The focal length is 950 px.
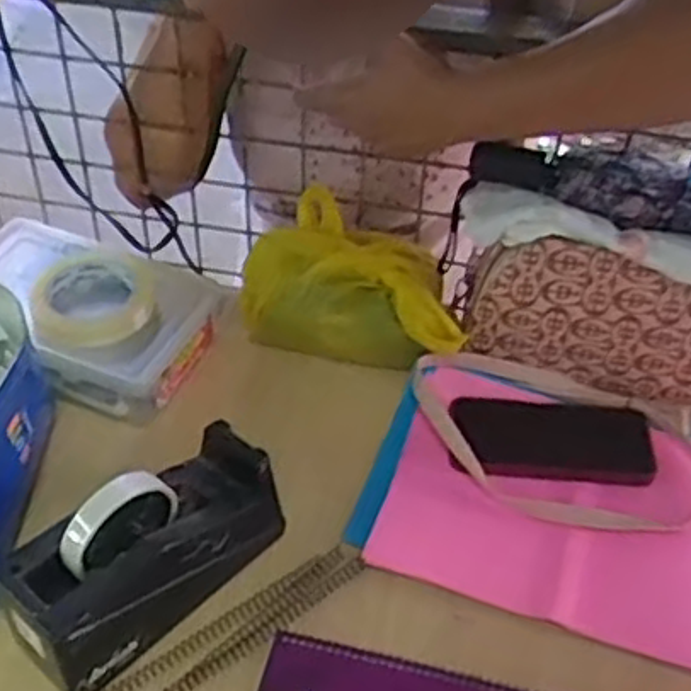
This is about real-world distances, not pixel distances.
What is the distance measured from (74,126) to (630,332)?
1.870 ft

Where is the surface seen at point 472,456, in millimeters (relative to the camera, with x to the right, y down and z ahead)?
(108, 95, 809)

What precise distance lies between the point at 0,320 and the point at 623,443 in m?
0.54

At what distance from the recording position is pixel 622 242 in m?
0.79

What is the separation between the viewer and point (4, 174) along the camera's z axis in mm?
1007

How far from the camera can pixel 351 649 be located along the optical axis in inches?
26.60

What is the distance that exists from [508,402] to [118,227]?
44.0 cm

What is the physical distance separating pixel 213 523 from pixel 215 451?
65 millimetres

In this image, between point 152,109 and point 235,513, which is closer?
point 235,513

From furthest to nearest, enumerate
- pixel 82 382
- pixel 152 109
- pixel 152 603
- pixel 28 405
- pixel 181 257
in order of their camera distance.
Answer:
pixel 181 257 → pixel 152 109 → pixel 82 382 → pixel 28 405 → pixel 152 603

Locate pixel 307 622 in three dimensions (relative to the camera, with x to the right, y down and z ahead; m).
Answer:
(-0.028, 0.204, 0.693)

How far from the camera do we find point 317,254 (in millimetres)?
870

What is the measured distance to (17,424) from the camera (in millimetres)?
713

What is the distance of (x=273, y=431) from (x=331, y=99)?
35.6 cm

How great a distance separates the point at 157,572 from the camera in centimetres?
63.8

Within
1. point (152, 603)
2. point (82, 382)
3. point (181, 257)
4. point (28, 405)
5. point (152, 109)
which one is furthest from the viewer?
point (181, 257)

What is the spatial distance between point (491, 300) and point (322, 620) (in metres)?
0.32

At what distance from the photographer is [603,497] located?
0.79 meters

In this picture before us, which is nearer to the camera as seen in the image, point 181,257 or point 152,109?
point 152,109

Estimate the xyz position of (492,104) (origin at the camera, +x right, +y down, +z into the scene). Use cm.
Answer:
(11.7, -19.2, 76.7)

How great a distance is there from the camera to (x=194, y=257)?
101.3 centimetres

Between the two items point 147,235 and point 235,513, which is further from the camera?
point 147,235

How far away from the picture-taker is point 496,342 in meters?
0.87
